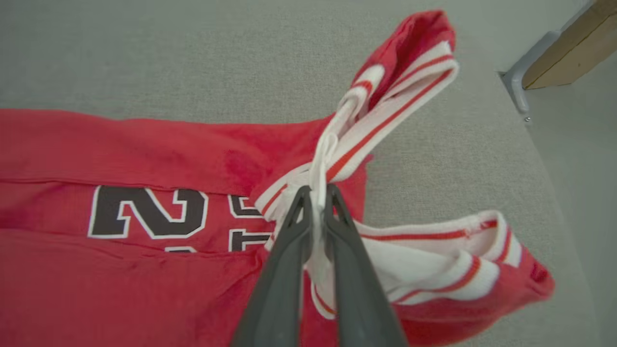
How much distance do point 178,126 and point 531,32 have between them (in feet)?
2.99

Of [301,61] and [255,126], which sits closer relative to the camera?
[255,126]

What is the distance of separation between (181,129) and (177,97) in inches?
1.84

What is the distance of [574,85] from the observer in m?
0.86

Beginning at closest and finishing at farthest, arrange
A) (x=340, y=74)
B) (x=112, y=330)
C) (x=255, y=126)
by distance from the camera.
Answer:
1. (x=112, y=330)
2. (x=255, y=126)
3. (x=340, y=74)

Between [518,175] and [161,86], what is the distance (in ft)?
1.17

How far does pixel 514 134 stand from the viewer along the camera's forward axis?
0.26 metres

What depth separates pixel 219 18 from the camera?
0.892 ft

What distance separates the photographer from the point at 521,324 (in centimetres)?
17.6

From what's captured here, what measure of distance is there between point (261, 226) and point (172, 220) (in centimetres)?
6.4

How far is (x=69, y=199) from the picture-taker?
0.16 m

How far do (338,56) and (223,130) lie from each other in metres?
0.16

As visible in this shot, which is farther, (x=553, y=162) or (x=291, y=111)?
(x=553, y=162)

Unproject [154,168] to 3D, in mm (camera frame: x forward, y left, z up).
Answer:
(176, 116, 3)

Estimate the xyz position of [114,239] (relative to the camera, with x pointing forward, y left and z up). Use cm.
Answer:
(16.1, 13.5, -4.6)

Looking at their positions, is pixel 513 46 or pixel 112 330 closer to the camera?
pixel 112 330

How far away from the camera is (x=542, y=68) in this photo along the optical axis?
0.74m

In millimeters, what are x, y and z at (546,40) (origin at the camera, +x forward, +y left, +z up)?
(633, -673, 376)

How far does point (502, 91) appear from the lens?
11.23 inches

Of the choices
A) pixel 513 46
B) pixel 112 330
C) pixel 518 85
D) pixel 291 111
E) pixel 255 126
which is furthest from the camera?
pixel 518 85

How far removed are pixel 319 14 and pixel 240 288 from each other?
0.32 m

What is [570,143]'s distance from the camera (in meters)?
0.74

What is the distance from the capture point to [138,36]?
243 millimetres
